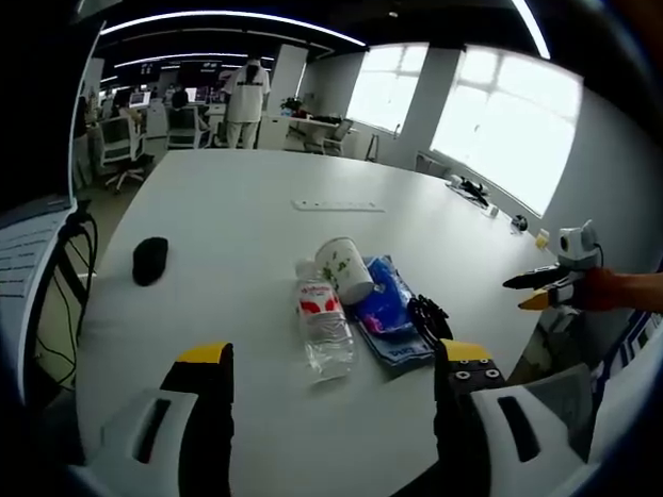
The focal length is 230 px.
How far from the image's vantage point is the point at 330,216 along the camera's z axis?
0.564 meters

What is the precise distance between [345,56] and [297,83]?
149.9 centimetres

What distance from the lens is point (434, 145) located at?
267.9 cm

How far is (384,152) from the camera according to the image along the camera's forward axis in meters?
3.529

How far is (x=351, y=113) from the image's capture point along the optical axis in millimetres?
4254

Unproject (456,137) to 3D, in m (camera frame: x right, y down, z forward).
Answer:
(1.638, -1.449, 2.348)

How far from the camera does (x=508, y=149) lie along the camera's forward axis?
1.767m

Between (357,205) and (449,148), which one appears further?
(449,148)

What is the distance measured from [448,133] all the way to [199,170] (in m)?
2.995

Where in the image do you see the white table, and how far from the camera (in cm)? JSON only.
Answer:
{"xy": [243, 205], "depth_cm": 50.4}

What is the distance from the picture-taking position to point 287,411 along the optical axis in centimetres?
19.0

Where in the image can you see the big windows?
(499, 115)

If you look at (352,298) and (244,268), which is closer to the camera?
(352,298)

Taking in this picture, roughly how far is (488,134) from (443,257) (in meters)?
2.523

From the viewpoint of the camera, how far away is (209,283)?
0.301 meters

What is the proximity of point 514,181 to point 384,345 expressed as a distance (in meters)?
2.644

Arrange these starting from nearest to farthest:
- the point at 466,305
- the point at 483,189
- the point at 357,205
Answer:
the point at 466,305
the point at 357,205
the point at 483,189

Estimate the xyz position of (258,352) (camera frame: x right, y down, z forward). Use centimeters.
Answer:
(-8.8, 12.6, 24.0)

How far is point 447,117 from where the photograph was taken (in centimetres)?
238.4
